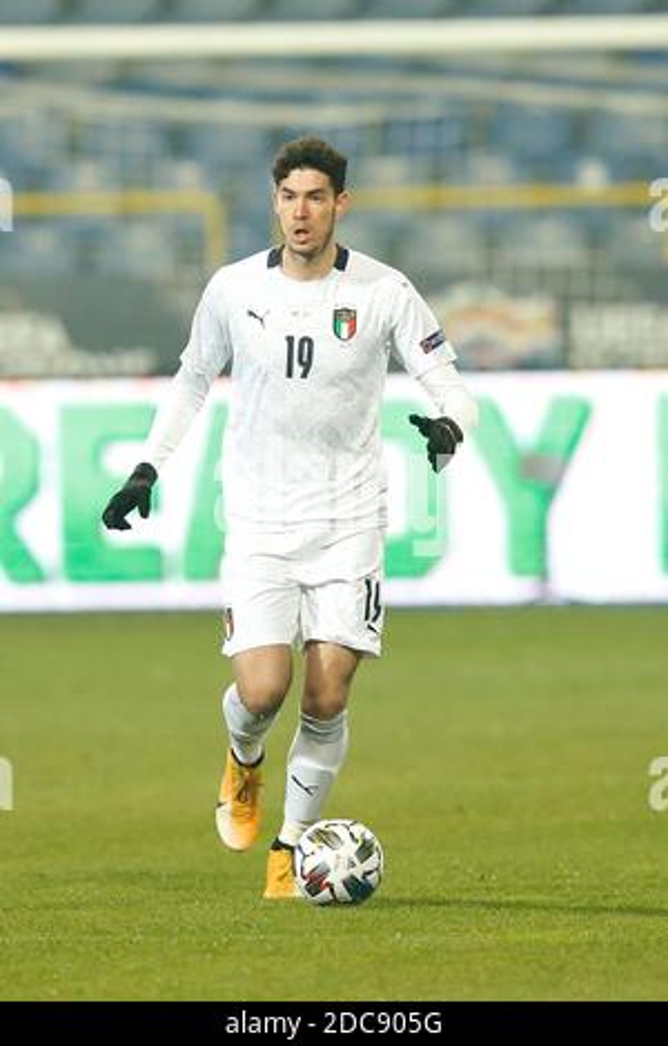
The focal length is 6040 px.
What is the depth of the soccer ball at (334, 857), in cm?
1642.2
